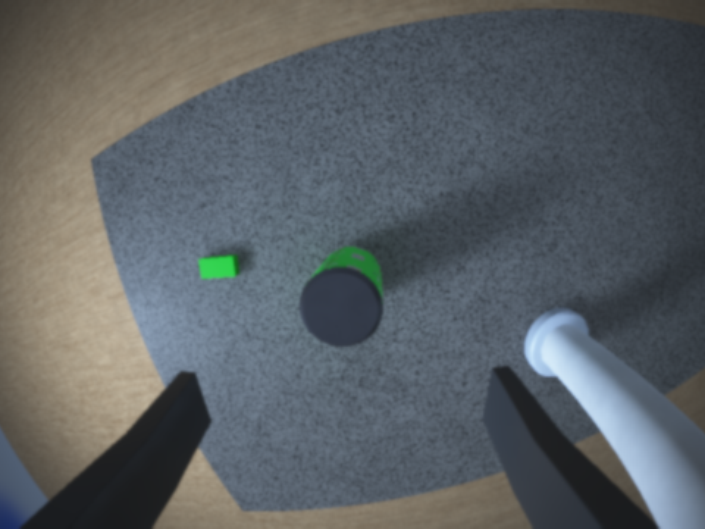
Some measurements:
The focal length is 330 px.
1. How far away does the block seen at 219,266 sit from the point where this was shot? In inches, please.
14.5 inches
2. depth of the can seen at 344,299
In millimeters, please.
253 millimeters
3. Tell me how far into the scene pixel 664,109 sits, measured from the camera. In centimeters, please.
29.6 centimeters
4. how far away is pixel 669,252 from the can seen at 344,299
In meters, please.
0.481 meters
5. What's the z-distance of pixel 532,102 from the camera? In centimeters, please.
32.1 centimeters
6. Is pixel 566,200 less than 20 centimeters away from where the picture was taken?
No
